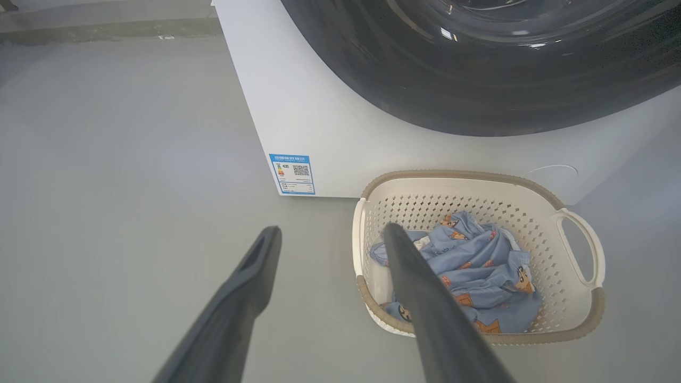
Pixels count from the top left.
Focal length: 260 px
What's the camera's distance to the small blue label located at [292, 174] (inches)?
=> Maybe 18.6 in.
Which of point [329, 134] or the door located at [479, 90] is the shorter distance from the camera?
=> Looks like the door located at [479, 90].
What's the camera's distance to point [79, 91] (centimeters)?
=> About 77.4 cm from the camera.
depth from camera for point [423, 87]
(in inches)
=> I'd say 11.0 in.
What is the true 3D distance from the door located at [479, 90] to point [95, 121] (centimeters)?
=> 91.1 cm or so.
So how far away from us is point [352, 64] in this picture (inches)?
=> Maybe 10.5 in.
